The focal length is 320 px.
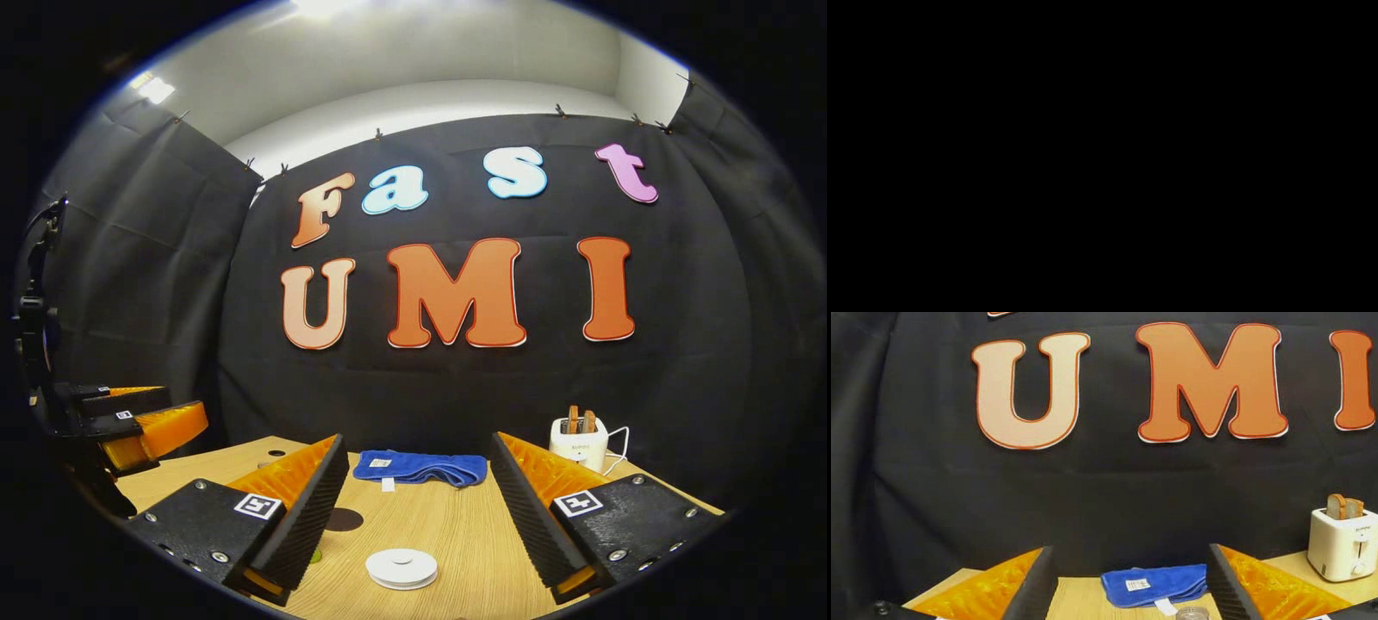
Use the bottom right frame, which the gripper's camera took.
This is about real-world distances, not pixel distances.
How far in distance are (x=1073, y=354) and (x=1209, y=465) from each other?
0.42 m

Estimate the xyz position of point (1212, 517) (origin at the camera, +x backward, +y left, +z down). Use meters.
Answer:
(-0.710, -0.251, 0.145)

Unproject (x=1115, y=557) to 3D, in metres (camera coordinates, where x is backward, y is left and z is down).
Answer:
(-0.742, -0.024, 0.253)

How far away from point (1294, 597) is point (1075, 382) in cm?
65.9

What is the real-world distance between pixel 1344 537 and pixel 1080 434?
62.3 centimetres

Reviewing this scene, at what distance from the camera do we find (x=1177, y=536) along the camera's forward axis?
28.53 inches

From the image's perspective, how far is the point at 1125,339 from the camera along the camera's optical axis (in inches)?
26.43

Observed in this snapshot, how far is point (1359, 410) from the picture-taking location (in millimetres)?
632

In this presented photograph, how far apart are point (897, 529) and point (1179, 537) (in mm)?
771

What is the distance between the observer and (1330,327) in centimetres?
60.0

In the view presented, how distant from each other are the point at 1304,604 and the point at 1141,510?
62.5 centimetres

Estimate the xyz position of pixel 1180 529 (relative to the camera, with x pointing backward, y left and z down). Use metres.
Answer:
(-0.720, -0.176, 0.177)

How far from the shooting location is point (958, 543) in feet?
2.48

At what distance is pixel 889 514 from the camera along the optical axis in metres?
0.75

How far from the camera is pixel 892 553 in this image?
2.486 feet

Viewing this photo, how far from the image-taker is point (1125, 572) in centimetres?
72.1

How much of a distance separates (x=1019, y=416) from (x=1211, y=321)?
52.2cm

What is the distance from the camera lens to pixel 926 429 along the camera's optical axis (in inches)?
28.60
